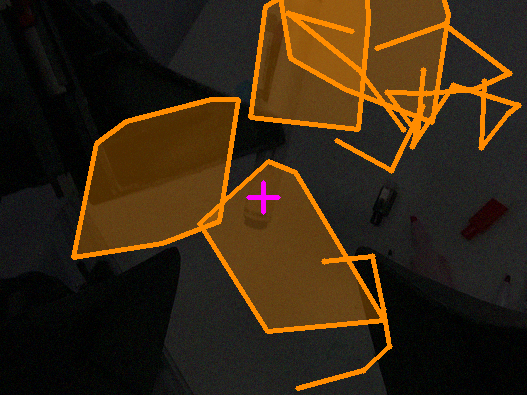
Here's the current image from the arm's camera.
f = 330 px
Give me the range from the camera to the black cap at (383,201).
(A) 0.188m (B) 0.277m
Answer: (B)
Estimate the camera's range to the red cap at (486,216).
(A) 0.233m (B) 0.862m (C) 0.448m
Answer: (A)
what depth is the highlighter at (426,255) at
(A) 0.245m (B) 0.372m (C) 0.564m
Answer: (A)
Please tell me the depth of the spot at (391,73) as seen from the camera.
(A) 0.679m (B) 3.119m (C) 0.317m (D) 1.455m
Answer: (C)
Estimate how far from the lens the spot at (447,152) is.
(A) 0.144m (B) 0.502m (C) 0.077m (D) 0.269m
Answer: (D)
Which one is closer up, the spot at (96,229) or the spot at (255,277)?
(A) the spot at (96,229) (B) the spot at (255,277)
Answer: (B)
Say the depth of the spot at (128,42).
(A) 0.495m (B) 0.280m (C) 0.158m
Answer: (C)
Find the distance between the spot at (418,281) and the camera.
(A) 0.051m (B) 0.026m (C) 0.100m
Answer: (C)
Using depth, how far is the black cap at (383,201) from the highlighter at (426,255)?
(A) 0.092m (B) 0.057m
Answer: (B)
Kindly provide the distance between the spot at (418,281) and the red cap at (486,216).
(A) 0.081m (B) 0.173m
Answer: (B)
